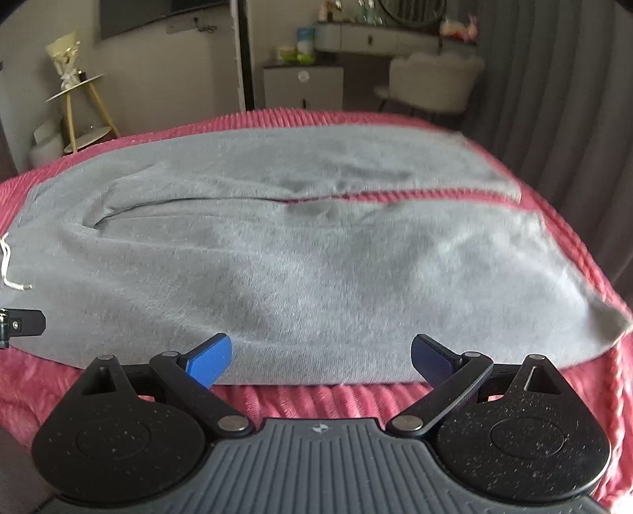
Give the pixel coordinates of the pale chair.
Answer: (431, 79)
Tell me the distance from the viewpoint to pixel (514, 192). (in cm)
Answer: In camera coordinates, pixel (514, 192) has a depth of 40.0 centimetres.
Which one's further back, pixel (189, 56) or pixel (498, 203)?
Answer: Between pixel (189, 56) and pixel (498, 203), the one lying at greater depth is pixel (189, 56).
